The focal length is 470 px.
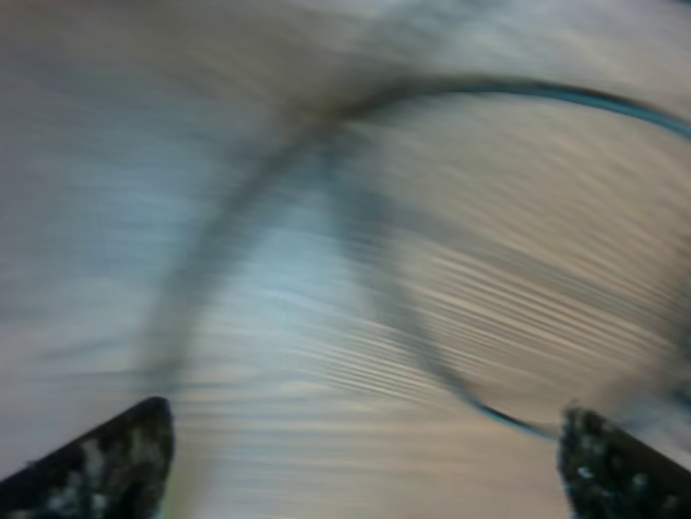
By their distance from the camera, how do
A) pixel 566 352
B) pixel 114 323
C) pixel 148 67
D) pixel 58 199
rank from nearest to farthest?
pixel 148 67, pixel 58 199, pixel 114 323, pixel 566 352

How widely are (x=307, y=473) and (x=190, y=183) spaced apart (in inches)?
6.83

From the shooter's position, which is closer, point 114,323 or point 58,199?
point 58,199

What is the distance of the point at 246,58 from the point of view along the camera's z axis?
117 mm

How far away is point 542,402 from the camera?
0.224 m

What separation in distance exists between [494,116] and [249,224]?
8.0 centimetres

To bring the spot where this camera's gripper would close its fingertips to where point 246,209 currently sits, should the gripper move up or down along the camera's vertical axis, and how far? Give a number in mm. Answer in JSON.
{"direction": "up", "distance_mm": 49}

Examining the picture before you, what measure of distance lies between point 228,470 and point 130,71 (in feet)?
0.630

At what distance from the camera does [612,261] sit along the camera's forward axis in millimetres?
170

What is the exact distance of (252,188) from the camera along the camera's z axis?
0.140 meters

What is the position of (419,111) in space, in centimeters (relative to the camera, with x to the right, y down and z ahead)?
(2.1, -4.1, 12.9)

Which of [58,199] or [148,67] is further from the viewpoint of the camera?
[58,199]

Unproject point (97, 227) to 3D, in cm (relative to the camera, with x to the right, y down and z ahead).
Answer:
(-7.4, -1.0, 14.4)

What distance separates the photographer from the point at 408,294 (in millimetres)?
171

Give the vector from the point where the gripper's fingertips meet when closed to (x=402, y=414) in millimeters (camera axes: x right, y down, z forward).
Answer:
(22, 39, 124)

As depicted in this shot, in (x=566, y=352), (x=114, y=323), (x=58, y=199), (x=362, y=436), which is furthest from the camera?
(x=362, y=436)

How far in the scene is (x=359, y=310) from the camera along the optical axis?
175 mm

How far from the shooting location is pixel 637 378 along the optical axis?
0.719 ft

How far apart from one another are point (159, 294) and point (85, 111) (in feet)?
0.208

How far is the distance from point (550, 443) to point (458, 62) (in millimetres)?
217

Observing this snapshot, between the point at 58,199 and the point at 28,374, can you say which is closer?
the point at 58,199

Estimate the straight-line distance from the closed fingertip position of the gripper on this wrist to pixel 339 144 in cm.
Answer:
7.7

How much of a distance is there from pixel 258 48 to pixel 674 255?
6.50 inches

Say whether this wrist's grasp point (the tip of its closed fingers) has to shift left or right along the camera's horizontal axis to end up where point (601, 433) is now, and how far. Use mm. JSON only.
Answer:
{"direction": "right", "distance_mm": 39}

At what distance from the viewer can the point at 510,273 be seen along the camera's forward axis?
16.9 centimetres

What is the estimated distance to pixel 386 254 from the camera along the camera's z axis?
0.522ft

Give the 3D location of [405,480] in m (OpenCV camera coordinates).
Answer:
(0.034, 0.124, 0.260)
